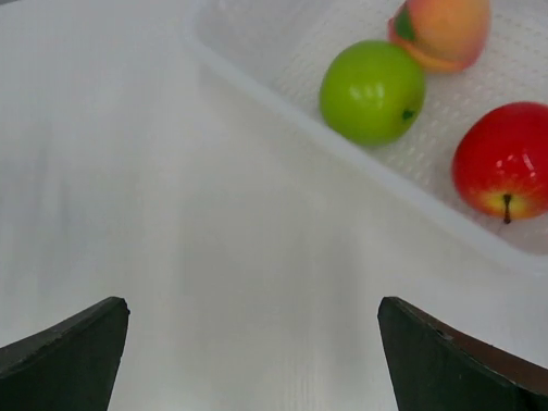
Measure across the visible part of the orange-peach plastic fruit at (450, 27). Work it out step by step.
True span ≈ 7.5 cm
Edges: (389, 27), (489, 27)
Span in the image = 489 − 389 = 100 px
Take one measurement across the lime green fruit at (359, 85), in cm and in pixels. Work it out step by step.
True span ≈ 7.7 cm
Edges: (329, 70), (417, 115)
Span in the image = √((417 − 329)² + (115 − 70)²) = 99 px
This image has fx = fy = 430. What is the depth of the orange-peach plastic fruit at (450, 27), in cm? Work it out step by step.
Distance from the camera = focal length × true span / span in the image = 430 × 7.5 / 100 = 32.2 cm
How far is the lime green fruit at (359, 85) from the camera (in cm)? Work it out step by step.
Distance from the camera = focal length × true span / span in the image = 430 × 7.7 / 99 = 33.4 cm
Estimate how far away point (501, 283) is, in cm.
32.9
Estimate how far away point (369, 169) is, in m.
0.275
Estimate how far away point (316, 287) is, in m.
0.369
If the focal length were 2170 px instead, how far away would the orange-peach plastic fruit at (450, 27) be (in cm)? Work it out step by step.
Distance from the camera = focal length × true span / span in the image = 2170 × 7.5 / 100 = 162.8 cm
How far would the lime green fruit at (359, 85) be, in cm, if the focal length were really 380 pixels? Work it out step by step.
Distance from the camera = focal length × true span / span in the image = 380 × 7.7 / 99 = 29.6 cm
